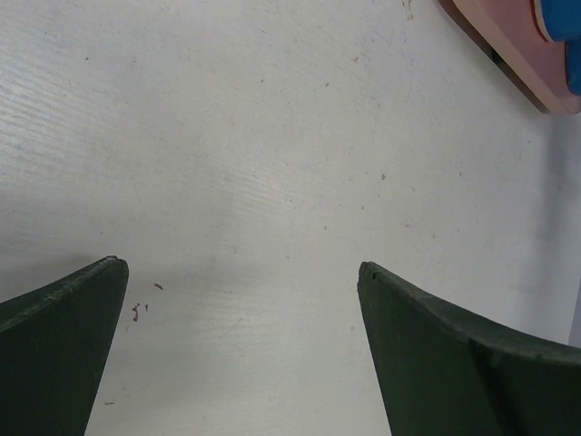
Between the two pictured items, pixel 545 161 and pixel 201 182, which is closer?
pixel 201 182

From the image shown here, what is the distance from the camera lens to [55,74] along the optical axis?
151mm

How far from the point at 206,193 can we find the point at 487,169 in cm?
32.5

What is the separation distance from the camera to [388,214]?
311 millimetres

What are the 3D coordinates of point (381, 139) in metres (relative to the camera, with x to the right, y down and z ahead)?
(0.066, -0.057, 0.296)

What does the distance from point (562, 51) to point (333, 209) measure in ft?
1.139

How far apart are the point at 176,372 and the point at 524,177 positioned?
45.2cm

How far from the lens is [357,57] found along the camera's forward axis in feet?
0.886

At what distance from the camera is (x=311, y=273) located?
26.1 cm

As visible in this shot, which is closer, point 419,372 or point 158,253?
point 419,372

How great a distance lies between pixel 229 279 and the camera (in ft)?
0.714

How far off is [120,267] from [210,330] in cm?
8.6

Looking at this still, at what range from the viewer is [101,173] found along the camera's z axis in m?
0.166

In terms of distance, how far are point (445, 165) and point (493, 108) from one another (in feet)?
0.346

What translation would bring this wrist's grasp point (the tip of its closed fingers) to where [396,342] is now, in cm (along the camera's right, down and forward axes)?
(4.9, 1.6, -3.6)

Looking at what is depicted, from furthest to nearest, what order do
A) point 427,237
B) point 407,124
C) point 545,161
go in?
point 545,161, point 427,237, point 407,124

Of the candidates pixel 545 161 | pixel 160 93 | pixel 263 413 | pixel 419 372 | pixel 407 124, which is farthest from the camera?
pixel 545 161

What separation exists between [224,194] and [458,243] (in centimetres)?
27.0

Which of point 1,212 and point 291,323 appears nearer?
point 1,212

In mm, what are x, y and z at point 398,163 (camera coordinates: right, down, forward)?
(82, -42, 313)

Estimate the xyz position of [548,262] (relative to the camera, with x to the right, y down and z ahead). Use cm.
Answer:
(35.3, 6.1, 56.9)

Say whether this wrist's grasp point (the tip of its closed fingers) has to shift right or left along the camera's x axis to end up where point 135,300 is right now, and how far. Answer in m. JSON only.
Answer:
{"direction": "left", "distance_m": 0.055}

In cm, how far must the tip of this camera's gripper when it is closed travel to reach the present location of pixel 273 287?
9.5

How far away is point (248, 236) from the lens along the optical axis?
0.224 m

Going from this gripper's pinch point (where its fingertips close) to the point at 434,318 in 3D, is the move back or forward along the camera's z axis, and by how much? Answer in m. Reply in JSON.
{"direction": "back", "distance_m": 0.056}

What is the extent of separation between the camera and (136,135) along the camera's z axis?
0.575 feet

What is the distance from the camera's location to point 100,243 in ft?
0.553
